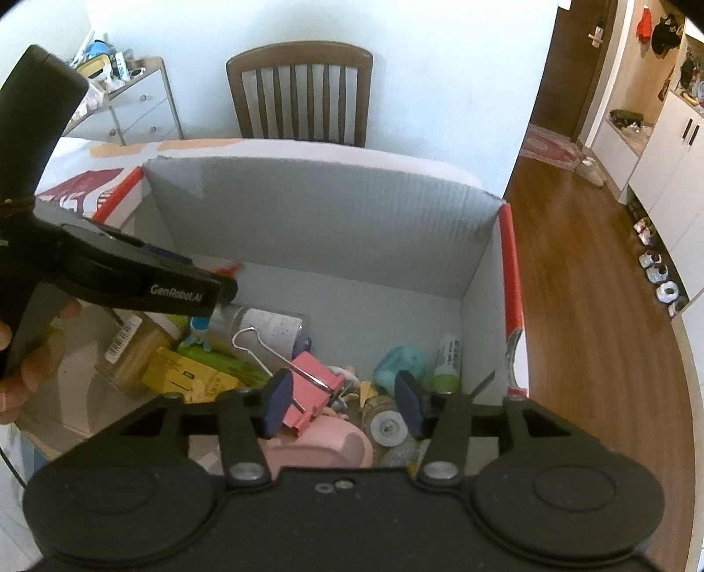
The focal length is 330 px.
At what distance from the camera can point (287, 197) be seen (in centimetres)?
22.3

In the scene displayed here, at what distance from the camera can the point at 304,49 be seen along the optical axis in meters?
0.765

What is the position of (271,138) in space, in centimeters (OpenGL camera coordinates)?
(-26.0, 56.6, -103.1)

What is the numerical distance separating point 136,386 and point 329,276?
179mm

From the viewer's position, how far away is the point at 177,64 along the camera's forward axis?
0.836m

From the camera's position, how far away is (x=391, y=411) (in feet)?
0.661

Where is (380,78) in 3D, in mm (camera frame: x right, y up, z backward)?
(108, 685, -841)

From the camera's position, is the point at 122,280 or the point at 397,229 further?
the point at 397,229

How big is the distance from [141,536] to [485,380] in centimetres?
16.2

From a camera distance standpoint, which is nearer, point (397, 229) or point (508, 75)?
point (397, 229)

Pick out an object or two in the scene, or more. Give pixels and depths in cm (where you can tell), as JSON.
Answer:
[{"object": "clear bottle cap-end", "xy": [387, 429]}, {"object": "teal pencil sharpener", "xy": [401, 364]}, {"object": "white-labelled bottle", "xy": [269, 326], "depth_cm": 20.5}, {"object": "yellow carton", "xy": [189, 374], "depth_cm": 19.6}, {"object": "barcode label", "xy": [123, 339], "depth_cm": 19.4}, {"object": "pink binder clip", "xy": [313, 387], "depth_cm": 18.4}]

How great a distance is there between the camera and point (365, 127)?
960 millimetres

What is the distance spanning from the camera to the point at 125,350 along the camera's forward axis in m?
0.191

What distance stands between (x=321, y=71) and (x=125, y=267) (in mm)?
1027

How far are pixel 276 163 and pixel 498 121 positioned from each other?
0.995 meters

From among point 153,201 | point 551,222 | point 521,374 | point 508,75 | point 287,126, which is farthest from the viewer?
point 551,222

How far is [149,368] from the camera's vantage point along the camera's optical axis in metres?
0.198

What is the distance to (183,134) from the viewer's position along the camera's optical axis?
109.0cm
